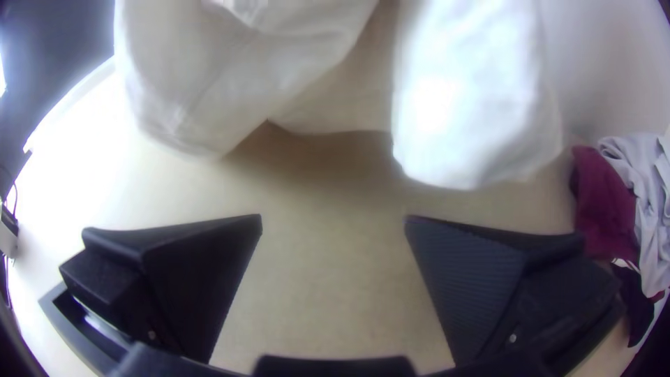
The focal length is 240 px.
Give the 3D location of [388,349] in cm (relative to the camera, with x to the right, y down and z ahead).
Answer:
(3.2, 11.6, 11.0)

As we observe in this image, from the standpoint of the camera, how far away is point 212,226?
0.07m

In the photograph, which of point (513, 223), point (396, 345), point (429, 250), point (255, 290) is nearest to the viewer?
point (429, 250)

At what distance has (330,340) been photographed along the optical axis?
11.5 cm

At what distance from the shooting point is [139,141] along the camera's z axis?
0.22 meters

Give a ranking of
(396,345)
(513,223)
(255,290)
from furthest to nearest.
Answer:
1. (513,223)
2. (255,290)
3. (396,345)

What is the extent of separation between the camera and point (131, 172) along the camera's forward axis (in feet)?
0.63

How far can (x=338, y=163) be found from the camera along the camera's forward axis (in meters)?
0.21

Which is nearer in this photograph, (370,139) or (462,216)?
(462,216)

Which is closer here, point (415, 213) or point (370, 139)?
point (415, 213)

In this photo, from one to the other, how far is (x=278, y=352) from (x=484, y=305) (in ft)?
0.40

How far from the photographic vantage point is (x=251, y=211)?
17.4 cm

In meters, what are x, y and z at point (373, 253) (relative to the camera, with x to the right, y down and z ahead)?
(0.026, 0.064, 0.156)

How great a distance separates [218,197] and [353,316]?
0.456ft

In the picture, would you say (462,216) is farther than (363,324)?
Yes

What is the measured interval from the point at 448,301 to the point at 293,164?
0.544 ft

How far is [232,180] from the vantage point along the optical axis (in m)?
0.19

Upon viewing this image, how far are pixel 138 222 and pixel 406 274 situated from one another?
0.23 metres

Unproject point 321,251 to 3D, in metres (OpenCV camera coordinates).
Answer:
(-0.010, 0.063, 0.156)

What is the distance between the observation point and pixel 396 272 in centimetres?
14.6

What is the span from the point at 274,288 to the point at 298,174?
0.318 feet

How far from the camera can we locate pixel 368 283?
14.1 cm

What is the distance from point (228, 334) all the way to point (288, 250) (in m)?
0.07
